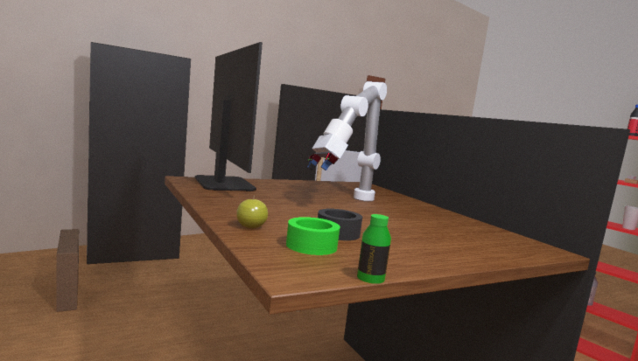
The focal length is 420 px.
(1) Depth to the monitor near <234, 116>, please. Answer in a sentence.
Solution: I'd say 133.6cm.
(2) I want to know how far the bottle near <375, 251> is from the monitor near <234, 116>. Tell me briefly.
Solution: About 79.6cm.
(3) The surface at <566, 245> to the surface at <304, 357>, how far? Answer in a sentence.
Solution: I get 118.3cm.
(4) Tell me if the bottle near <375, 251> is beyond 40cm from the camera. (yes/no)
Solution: Yes.
